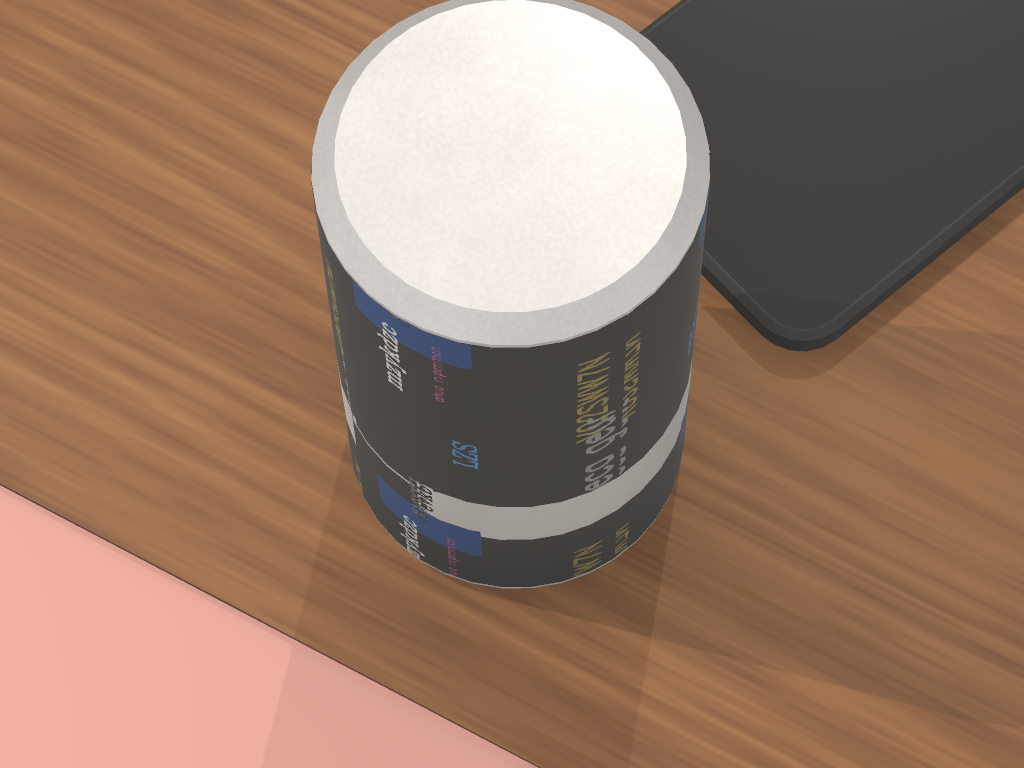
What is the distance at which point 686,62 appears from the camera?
0.666 meters

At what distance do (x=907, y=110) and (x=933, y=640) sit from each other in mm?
112

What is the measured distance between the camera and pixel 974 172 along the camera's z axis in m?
0.655

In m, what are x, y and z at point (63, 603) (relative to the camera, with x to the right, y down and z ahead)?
(-0.088, 0.043, 0.630)

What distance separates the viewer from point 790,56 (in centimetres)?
66.7

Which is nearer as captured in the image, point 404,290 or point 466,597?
point 404,290

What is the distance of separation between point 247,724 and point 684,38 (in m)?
0.169

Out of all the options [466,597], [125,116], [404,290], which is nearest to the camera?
[404,290]

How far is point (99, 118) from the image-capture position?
2.204ft

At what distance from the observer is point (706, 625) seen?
626mm

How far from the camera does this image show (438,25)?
540 millimetres

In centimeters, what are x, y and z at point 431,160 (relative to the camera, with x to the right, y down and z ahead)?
(-1.3, -3.7, 53.0)

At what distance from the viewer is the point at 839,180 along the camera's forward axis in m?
0.655

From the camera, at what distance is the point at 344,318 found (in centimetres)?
55.0

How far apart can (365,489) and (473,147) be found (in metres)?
0.114

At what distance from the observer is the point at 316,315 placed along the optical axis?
0.653 meters

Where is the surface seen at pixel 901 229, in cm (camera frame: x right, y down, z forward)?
(7.9, -3.1, 65.0)

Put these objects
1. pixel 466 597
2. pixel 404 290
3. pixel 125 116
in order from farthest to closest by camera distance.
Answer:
pixel 125 116
pixel 466 597
pixel 404 290

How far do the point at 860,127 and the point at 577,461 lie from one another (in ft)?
0.414

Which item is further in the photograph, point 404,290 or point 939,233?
point 939,233

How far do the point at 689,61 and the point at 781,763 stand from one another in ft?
0.489

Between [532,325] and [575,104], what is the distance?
0.040 m

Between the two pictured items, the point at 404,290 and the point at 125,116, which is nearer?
the point at 404,290
